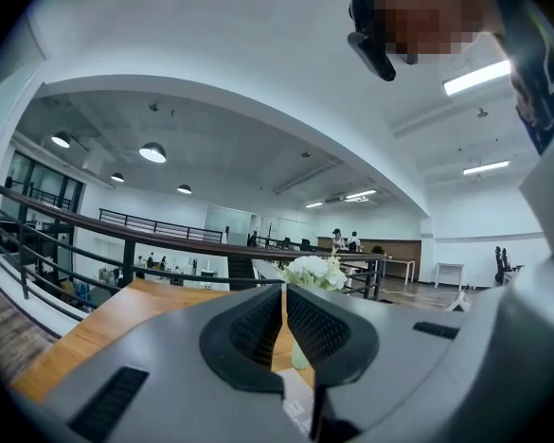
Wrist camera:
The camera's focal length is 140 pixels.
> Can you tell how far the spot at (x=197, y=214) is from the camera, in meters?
~6.426 meters
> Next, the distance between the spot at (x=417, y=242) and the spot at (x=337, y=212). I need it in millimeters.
~3758 millimeters
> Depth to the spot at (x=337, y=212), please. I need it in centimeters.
~672.9 centimeters
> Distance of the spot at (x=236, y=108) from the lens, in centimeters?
~108.2 centimeters
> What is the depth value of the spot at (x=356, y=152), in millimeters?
~1505 millimeters
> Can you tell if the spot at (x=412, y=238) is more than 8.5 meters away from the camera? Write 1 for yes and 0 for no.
0
